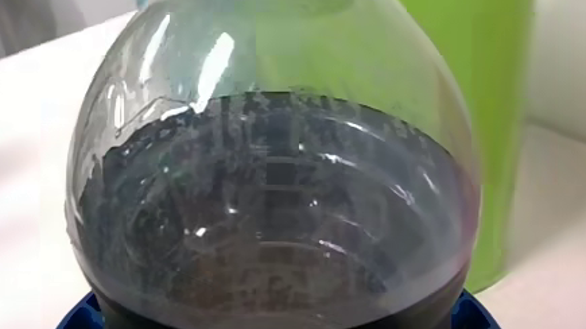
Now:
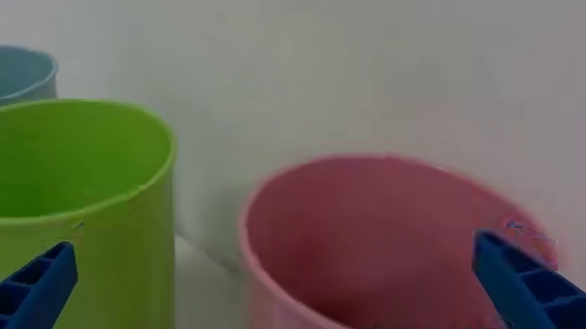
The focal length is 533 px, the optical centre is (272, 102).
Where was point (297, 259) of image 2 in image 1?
out of view
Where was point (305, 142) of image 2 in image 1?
out of view
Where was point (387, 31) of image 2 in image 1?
out of view
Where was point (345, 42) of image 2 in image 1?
out of view
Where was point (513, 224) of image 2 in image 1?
out of view
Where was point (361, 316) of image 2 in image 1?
out of view
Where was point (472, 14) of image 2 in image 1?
out of view
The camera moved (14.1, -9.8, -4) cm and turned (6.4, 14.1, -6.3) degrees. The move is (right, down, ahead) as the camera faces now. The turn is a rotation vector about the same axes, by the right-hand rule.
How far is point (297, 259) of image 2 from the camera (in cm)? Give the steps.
Match in image 1: out of view, so can't triangulate
Estimated depth ≈ 36.1 cm
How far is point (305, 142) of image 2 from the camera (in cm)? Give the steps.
Match in image 1: out of view, so can't triangulate
Estimated depth ≈ 44.7 cm
